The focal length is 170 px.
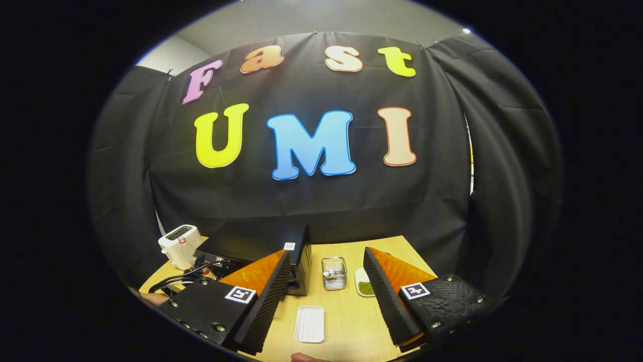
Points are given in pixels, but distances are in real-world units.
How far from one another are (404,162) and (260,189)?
1.954ft

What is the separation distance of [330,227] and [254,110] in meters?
0.628

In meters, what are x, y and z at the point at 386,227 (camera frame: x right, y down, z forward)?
(0.281, 0.217, 0.650)

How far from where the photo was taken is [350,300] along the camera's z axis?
1.126ft

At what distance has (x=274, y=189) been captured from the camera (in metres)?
0.609

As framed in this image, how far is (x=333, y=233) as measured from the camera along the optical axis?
649 mm

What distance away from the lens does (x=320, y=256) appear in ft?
1.899

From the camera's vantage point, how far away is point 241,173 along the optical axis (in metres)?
0.593

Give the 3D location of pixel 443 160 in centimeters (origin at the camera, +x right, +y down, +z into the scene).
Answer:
(54.2, -12.3, 56.5)

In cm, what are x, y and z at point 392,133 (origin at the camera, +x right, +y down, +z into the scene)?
(27.7, -23.0, 56.9)

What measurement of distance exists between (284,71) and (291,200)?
0.635 metres

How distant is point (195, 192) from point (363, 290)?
837 millimetres

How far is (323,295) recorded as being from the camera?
1.224 ft

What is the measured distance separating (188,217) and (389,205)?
993 millimetres

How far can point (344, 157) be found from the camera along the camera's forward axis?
58.8 centimetres

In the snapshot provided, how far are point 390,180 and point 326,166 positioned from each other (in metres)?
0.265

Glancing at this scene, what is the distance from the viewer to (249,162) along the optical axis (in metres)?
0.587

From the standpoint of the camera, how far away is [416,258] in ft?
1.582
